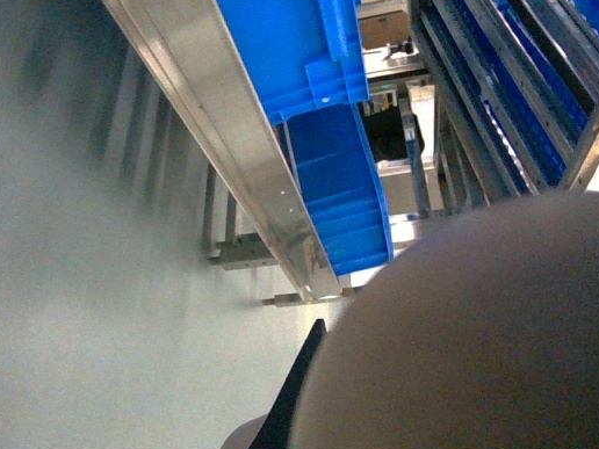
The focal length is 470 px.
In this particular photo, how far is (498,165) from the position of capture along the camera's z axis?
1168 millimetres

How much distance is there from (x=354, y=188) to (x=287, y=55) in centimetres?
38.6

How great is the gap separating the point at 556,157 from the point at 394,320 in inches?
38.31

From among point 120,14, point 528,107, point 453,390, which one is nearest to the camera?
point 453,390

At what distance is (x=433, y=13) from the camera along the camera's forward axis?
149.6cm

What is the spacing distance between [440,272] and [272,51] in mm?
545

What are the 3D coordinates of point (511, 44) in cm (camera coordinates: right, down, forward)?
(45.0, -38.3, 97.1)

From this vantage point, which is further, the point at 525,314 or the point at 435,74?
the point at 435,74

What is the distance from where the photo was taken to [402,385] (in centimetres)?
6.3

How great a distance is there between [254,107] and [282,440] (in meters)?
0.512

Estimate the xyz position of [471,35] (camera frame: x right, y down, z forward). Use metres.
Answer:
(0.445, -0.490, 1.185)

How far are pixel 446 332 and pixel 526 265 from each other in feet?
0.051

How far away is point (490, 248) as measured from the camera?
0.232 feet

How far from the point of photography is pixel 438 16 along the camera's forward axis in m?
1.469

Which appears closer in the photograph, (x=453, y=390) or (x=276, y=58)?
(x=453, y=390)

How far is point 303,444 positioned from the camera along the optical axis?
72 mm

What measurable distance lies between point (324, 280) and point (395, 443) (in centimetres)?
97.0

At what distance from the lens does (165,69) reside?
1.658 feet

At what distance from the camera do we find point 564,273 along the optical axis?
0.063m

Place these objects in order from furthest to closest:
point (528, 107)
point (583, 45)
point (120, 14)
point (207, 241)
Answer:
point (207, 241)
point (528, 107)
point (583, 45)
point (120, 14)

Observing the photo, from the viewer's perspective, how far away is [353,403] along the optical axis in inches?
2.65

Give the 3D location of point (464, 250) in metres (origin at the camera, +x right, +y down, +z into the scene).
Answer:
(0.026, 0.004, 0.073)

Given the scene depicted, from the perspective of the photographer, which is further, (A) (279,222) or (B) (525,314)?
(A) (279,222)
